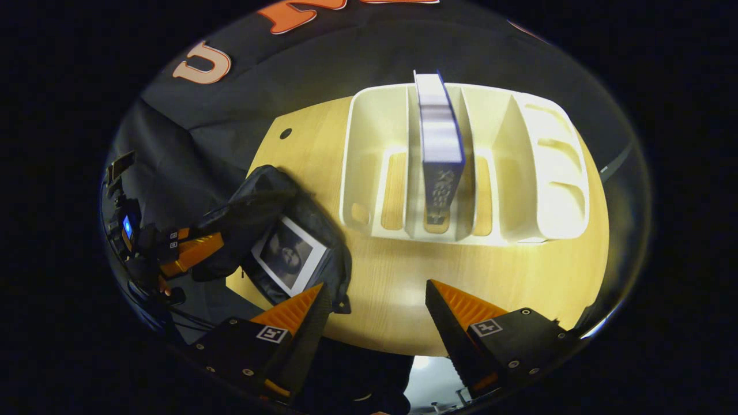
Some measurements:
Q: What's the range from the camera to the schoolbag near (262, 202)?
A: about 11.0 inches
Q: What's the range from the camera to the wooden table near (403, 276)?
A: about 12.3 inches
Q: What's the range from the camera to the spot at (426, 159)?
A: about 4.6 inches
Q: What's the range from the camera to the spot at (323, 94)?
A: about 19.1 inches
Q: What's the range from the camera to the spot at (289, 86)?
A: about 16.3 inches
